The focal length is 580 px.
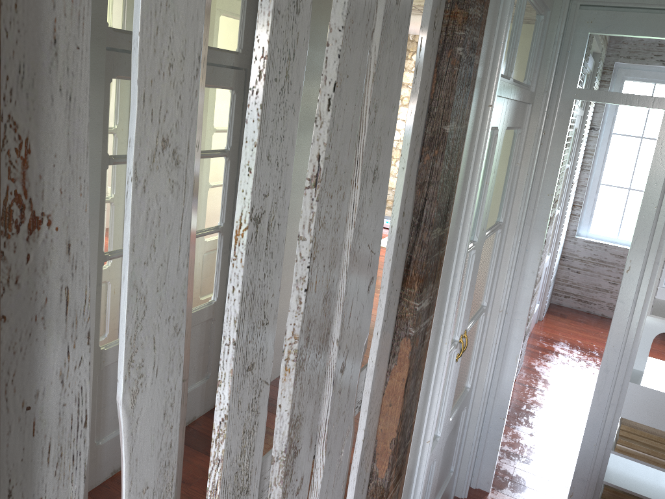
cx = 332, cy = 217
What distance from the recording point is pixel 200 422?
11.3 ft

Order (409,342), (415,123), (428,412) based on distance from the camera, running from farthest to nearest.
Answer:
(428,412) → (409,342) → (415,123)

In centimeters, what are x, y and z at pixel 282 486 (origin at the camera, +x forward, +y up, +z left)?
(105, -49, 9)

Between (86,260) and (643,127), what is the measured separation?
654cm

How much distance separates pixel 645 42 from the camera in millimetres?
2573

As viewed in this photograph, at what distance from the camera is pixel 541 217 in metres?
2.83

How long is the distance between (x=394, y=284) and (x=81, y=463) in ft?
2.98

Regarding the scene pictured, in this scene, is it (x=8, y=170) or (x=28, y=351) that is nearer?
(x=8, y=170)

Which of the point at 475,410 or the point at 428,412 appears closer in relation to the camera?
the point at 428,412

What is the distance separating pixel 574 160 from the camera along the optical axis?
5.56 meters

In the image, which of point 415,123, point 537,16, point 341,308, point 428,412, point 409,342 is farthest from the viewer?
point 537,16

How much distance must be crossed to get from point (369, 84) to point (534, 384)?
4.08 m

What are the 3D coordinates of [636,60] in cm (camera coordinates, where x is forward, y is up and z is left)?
(260, 71, -137)

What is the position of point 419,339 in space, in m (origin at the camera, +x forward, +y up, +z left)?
(1.55, -0.33, -0.24)

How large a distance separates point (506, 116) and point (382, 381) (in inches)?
47.6

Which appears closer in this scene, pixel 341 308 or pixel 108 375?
pixel 341 308

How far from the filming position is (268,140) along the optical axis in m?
0.77

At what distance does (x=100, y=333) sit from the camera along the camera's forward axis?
381 cm

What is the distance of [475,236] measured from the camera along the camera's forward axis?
7.25 ft

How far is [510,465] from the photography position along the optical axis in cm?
343

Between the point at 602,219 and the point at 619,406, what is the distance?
155 inches

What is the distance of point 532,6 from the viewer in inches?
89.5

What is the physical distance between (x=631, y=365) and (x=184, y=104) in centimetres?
278
